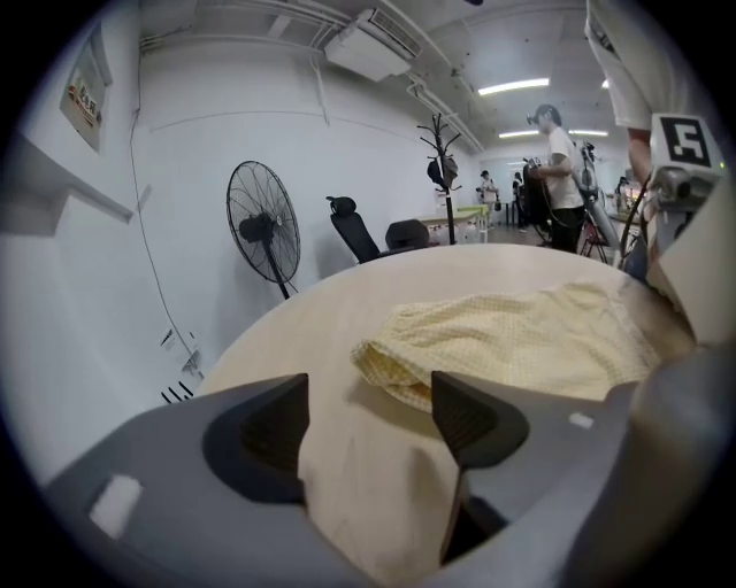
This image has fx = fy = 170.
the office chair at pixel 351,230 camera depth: 125.4 centimeters
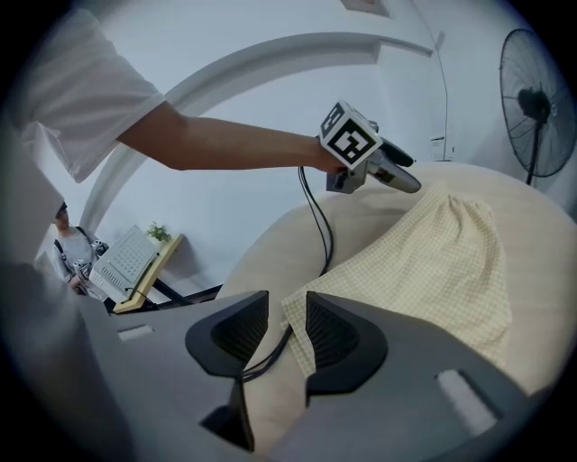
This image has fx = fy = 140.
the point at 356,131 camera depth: 14.9 centimeters
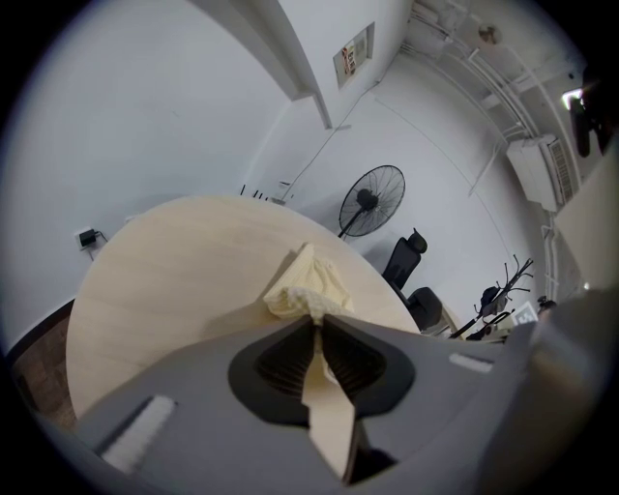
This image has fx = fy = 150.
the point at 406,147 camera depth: 126.4 centimeters
